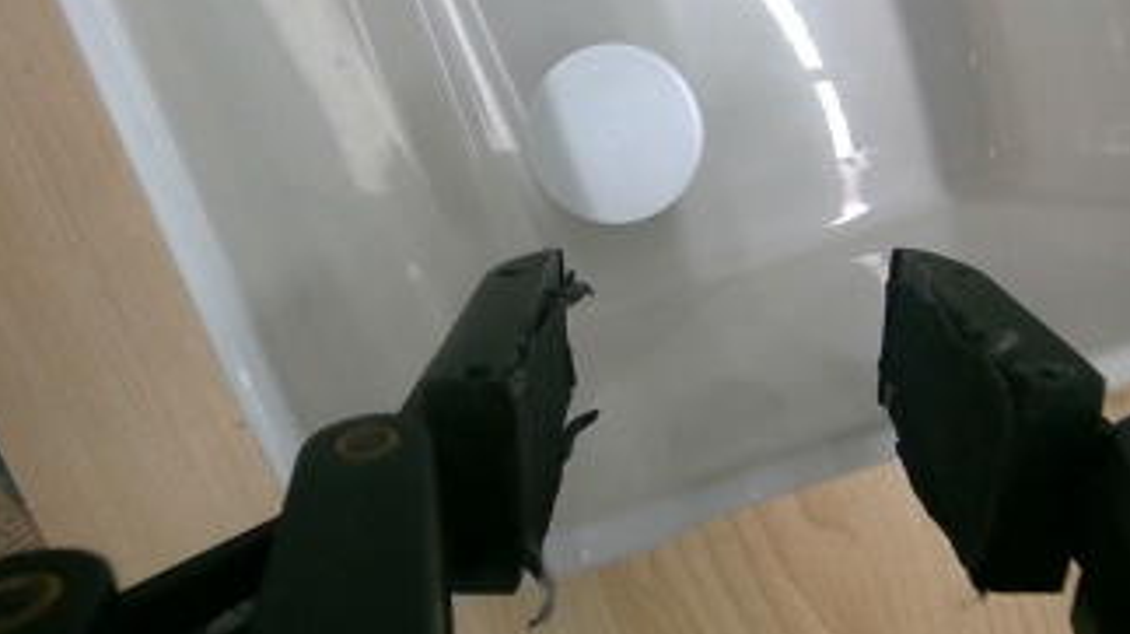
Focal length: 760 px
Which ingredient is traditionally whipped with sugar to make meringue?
Egg whites
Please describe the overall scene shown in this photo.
A black two-fingered gripper with worn, frayed inner pads is open above a glossy, light-coloured container. A flat, round white object lies inside the container. The container rests on a surface with a light wood grain.
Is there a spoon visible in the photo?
No, there is no spoon visible in the photo.
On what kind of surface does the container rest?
A light wood-grain surface
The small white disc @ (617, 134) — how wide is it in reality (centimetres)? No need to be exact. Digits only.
4
